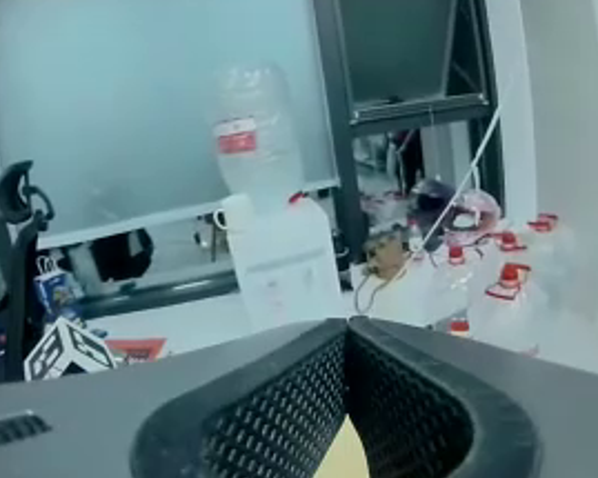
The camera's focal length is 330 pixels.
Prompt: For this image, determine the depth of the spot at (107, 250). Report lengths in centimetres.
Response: The depth is 187.4 centimetres.

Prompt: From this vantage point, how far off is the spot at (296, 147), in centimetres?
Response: The depth is 103.6 centimetres.

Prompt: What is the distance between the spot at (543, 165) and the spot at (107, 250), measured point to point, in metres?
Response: Close to 2.376 metres.

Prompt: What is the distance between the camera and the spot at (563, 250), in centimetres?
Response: 133.6 centimetres, roughly.

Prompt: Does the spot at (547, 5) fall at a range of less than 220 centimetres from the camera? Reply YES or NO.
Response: YES.

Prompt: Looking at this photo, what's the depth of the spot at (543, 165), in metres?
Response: Roughly 1.368 metres.

